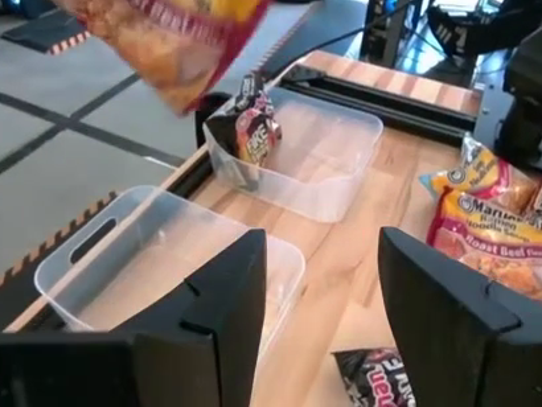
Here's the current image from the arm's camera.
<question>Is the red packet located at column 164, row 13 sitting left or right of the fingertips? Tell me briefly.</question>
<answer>Left, I think.</answer>
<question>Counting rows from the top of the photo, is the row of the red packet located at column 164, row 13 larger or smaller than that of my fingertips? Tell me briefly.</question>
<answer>The row number is smaller for the red packet located at column 164, row 13.</answer>
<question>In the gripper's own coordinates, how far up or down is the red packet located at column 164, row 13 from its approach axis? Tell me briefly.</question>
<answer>It's 5.8 cm up.</answer>
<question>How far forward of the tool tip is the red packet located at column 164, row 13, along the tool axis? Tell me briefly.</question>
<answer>Roughly 16.3 cm ahead of the tips.</answer>
